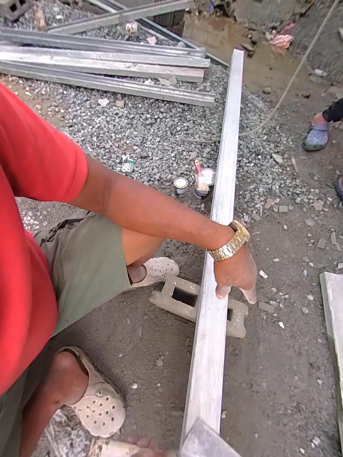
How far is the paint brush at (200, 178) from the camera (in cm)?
82.1
